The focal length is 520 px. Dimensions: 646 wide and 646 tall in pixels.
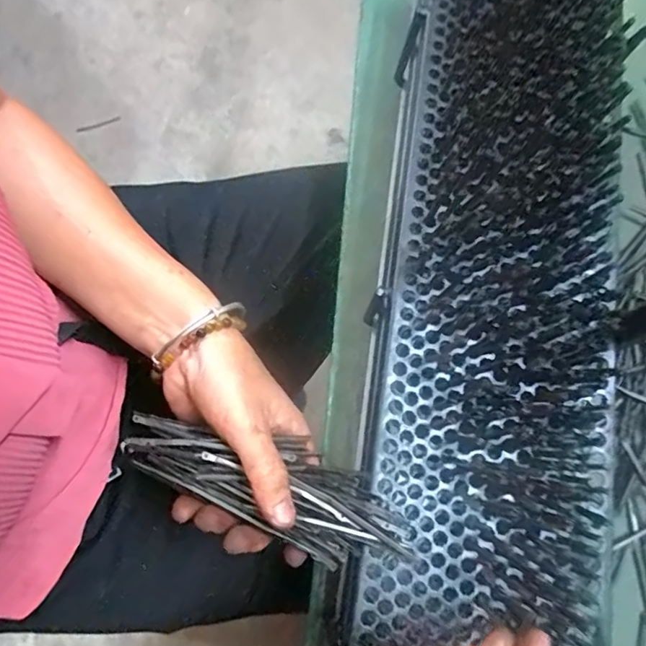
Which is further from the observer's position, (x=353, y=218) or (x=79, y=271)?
(x=353, y=218)

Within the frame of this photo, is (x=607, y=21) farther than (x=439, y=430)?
Yes

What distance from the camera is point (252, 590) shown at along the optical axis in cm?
42.2

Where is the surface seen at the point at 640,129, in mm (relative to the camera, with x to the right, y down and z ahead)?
(279, -169, 481)

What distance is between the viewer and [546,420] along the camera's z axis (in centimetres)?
31.6

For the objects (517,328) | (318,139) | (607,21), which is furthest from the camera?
(318,139)

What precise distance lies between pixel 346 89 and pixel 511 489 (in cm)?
104.9

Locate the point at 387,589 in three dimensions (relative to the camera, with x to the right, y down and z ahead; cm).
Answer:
(3.6, 14.9, 28.3)

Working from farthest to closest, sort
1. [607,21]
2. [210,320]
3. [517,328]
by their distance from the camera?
[607,21], [517,328], [210,320]

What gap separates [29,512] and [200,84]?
3.696 feet

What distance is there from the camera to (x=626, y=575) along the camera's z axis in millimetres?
373

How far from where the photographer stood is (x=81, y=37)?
1.28 metres

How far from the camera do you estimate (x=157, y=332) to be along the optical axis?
1.002 ft

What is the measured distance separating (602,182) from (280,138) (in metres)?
0.98

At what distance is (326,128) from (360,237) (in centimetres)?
83.3

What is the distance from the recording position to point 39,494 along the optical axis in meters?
0.33

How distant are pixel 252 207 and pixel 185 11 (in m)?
1.06

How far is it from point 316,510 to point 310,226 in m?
0.30

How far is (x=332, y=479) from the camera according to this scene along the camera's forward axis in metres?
0.29

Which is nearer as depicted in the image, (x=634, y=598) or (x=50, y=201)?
(x=50, y=201)

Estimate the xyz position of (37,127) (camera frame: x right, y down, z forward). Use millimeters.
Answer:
(-184, -125, 335)

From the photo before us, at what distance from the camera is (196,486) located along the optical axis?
28.5 cm

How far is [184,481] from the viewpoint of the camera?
0.28m
